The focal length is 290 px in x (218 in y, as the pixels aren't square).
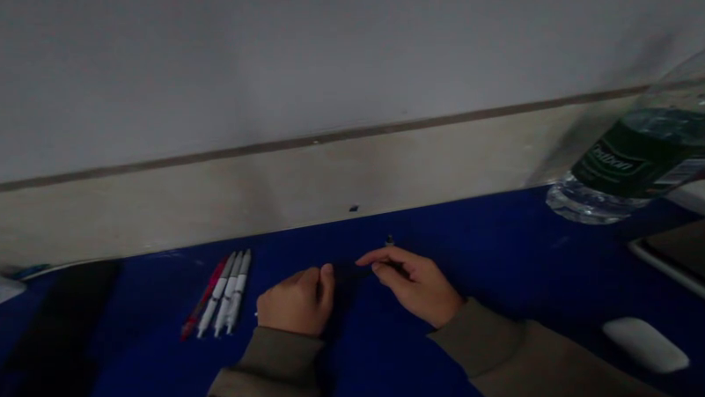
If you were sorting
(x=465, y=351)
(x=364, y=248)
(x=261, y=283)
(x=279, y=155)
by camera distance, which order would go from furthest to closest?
(x=364, y=248) > (x=261, y=283) > (x=279, y=155) > (x=465, y=351)

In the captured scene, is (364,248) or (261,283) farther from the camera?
(364,248)

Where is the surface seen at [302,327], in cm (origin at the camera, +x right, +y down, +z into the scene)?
(-5.0, 17.2, 27.5)

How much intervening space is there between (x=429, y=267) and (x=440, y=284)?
0.081 feet

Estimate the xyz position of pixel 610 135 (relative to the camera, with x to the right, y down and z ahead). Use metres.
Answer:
(0.305, -0.099, 0.371)

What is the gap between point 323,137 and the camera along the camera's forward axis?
0.332 m

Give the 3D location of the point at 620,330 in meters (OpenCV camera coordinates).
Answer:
(0.274, 0.180, 0.303)

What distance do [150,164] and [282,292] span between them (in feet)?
0.767

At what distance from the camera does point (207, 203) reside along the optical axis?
1.201 ft

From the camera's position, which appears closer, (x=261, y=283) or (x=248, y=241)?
(x=261, y=283)

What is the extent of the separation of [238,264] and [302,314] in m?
0.162

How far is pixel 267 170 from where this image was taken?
1.135 ft

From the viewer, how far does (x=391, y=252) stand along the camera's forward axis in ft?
1.092

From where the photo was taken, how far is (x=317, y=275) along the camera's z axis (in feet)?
1.041

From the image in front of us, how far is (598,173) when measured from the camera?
384mm

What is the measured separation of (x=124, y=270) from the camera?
40.0cm

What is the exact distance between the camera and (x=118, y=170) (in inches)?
11.92

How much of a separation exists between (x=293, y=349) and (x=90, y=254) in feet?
1.239

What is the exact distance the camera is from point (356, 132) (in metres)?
0.337

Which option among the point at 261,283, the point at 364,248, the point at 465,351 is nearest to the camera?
the point at 465,351

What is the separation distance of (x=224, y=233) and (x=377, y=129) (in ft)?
0.994

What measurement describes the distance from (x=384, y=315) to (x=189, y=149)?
34.0 cm

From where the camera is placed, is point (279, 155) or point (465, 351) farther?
point (279, 155)
